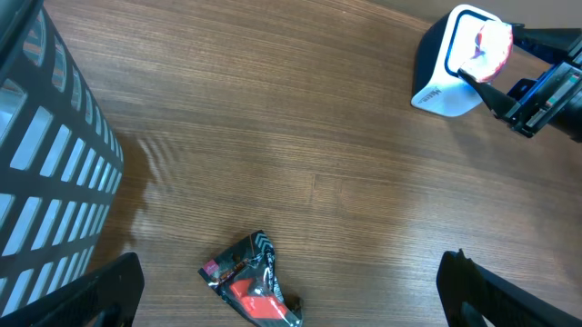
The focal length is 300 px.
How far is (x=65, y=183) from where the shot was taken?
0.158 m

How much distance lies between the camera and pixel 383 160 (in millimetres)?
404

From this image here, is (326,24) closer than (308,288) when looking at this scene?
No

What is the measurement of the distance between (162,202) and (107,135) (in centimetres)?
12.4

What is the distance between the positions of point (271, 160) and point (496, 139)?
1.199 feet

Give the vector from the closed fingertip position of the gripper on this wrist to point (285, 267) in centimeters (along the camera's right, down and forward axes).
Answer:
(-0.6, 8.7, 24.8)

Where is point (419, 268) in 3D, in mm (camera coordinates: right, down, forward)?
(169, 138, 388)

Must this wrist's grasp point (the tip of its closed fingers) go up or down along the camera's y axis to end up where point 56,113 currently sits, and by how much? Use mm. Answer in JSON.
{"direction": "up", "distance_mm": 56}

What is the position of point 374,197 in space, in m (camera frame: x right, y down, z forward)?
(0.109, 0.044, 0.390)

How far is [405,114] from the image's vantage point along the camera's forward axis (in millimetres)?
427

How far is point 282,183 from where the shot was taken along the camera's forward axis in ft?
1.186

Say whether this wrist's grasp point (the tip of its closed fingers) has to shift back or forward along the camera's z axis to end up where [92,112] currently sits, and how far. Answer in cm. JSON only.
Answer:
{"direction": "forward", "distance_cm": 7.8}

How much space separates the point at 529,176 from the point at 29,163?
0.601 metres

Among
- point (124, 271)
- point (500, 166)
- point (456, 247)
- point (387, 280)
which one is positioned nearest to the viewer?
point (124, 271)

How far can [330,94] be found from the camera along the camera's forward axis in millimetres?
401

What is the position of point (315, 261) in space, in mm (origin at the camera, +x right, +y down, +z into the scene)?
(28, 117, 354)

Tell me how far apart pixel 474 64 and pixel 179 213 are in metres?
0.385

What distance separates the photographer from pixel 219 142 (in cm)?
35.1

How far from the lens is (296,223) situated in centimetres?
35.6

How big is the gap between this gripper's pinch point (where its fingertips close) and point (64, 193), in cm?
14.2

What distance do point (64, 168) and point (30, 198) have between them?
0.027 metres

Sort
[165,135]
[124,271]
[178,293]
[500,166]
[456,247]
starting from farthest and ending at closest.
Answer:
[500,166], [456,247], [165,135], [178,293], [124,271]

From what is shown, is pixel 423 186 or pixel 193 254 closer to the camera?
pixel 193 254

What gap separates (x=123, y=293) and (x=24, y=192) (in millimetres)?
77

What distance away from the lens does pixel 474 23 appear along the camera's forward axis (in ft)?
1.239

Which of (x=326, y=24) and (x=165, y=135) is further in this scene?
(x=326, y=24)

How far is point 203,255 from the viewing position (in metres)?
0.323
